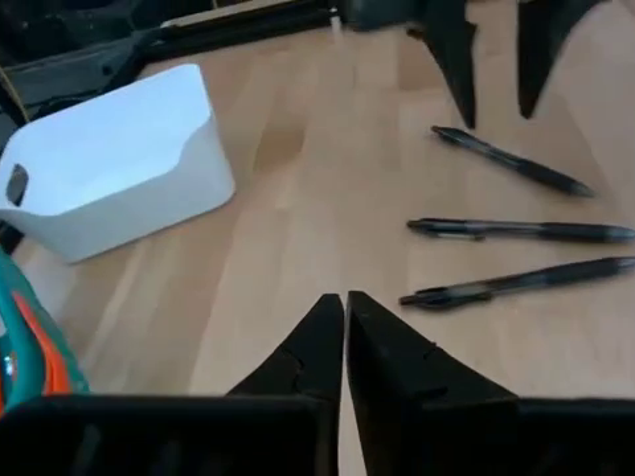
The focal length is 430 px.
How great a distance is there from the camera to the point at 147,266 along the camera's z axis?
35.4 centimetres

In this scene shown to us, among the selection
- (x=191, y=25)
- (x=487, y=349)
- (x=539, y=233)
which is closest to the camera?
(x=487, y=349)

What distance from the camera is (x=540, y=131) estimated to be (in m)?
0.363

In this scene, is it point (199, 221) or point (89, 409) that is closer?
point (89, 409)

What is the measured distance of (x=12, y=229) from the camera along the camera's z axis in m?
0.417

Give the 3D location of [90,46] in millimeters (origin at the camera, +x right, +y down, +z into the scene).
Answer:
(-1668, -1403, 3064)

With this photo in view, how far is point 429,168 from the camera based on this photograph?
36.3 centimetres

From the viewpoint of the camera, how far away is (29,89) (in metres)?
2.944

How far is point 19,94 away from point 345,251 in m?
3.518

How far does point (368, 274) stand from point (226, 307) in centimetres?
10.4

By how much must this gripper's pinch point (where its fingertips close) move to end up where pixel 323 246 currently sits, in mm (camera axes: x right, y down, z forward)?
(-1, -14, 218)

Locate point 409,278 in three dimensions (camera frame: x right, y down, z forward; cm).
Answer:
(6.1, 2.7, 29.1)

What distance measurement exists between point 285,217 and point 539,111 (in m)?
0.240

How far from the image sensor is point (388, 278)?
0.295 meters

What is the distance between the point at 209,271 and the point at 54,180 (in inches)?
8.80

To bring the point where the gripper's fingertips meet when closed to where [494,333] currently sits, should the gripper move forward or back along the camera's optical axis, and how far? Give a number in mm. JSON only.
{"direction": "forward", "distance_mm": 143}

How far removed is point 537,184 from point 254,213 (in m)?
0.224

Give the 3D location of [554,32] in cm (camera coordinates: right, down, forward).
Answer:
(14.1, -12.3, 26.1)

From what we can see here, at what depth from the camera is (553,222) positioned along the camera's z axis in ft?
0.977

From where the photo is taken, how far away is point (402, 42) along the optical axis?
1.713ft

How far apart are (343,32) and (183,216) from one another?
36.4cm

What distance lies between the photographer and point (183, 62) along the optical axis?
639mm

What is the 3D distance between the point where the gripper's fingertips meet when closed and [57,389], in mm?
152

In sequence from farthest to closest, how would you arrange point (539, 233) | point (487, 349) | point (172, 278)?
point (172, 278), point (539, 233), point (487, 349)

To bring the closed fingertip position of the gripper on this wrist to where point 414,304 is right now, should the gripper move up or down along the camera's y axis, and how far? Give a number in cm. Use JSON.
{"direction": "down", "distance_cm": 2.2}

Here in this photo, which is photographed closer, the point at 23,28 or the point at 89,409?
the point at 89,409

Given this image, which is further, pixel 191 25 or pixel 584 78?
pixel 191 25
